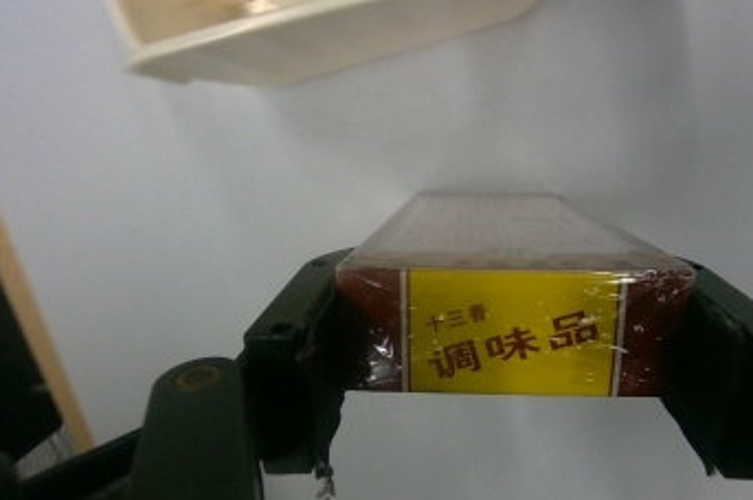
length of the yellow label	0.030 m
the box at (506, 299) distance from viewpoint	0.068 m
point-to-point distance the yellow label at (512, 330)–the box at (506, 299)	0.005 m
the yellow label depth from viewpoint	0.069 m
